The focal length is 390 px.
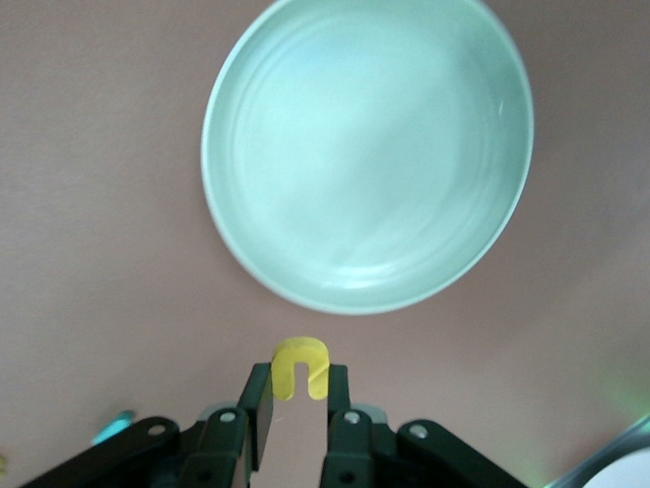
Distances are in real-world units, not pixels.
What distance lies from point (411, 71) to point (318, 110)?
0.198ft

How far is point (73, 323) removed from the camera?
26.2 centimetres

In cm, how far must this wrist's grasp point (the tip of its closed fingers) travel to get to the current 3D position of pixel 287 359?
2.1

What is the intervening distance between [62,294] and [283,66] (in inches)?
7.92

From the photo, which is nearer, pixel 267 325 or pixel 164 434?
pixel 164 434

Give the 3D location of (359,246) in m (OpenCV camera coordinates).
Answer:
(0.022, 0.001, 0.270)

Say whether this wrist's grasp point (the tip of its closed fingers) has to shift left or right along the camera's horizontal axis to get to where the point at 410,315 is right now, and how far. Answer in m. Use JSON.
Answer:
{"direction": "right", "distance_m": 0.076}

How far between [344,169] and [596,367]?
1.019 feet

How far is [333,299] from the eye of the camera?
26.4 centimetres

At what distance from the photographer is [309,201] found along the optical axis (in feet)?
0.829

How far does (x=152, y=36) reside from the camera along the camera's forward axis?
0.209 meters

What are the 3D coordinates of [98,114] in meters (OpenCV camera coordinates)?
(-0.129, -0.074, 0.218)

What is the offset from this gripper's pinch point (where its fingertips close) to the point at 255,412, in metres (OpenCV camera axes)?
(-0.012, -0.006, -0.038)

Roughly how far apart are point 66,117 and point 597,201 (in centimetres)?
35.9

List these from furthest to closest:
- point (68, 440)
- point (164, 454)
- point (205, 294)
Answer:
point (68, 440) > point (205, 294) > point (164, 454)

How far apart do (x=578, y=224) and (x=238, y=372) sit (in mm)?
284

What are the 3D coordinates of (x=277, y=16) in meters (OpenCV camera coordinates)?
(-0.025, -0.116, 0.198)

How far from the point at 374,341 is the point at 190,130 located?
7.89 inches

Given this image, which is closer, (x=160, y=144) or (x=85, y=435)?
(x=160, y=144)

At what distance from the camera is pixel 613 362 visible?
0.363m

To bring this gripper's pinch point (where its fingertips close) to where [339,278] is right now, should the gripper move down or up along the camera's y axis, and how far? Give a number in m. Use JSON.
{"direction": "up", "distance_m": 0.038}

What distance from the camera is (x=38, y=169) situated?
0.733ft

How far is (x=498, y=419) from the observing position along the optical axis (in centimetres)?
36.7

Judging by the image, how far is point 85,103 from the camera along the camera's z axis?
0.706 ft

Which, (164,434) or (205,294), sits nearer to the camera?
(164,434)

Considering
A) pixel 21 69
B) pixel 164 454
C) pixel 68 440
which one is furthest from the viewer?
pixel 68 440

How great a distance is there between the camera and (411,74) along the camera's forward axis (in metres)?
0.234
